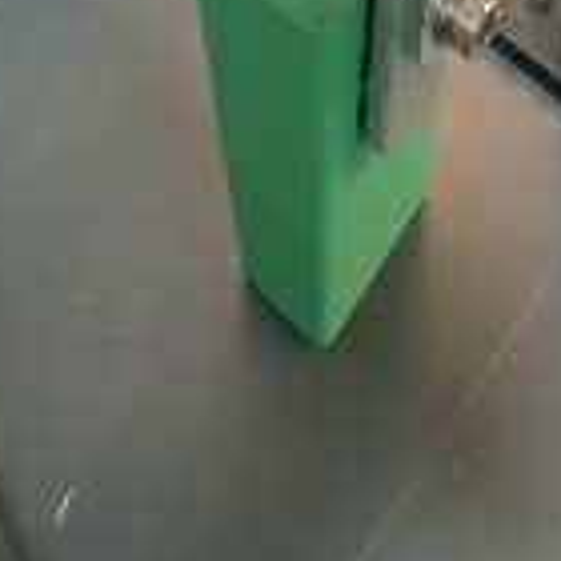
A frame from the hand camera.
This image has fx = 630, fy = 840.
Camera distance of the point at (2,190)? The depth is 228 millimetres.
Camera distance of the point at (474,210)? The depth is 210 millimetres.
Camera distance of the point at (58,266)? The depth is 214 millimetres.
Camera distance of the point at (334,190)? The depth is 150 millimetres.
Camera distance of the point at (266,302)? The depth is 203 millimetres.
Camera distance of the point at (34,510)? The depth is 183 millimetres.
